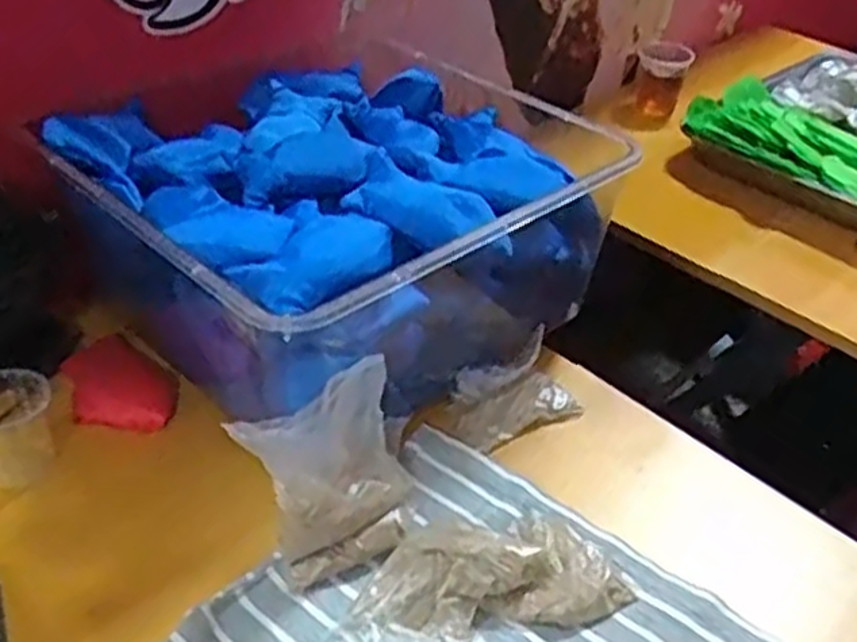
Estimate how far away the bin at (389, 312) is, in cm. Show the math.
Endpoints: (105, 289), (638, 145)
Actual span: about 38.1 cm
Span in pixels = sqrt((638 - 105)^2 + (289 - 145)^2) = 552 px
Focal length: about 910 px
Depth = focal length * actual span / span in pixels = 910 * 38.1 / 552 = 62.8 cm
